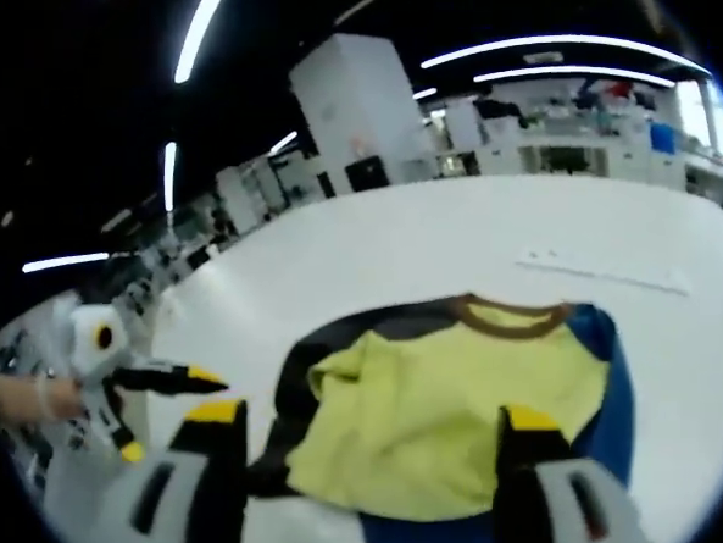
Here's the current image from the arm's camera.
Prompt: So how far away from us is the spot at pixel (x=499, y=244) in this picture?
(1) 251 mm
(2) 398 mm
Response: (2) 398 mm

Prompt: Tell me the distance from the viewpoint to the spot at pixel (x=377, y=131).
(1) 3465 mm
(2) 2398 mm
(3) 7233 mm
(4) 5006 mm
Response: (2) 2398 mm

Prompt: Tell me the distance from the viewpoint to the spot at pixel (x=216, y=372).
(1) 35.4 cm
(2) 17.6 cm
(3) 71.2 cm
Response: (1) 35.4 cm

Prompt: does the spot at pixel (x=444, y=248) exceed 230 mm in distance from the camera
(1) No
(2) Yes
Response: (2) Yes

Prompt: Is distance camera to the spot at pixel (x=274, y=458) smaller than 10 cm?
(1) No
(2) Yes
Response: (1) No

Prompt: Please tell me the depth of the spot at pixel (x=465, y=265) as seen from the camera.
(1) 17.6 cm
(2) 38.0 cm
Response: (2) 38.0 cm

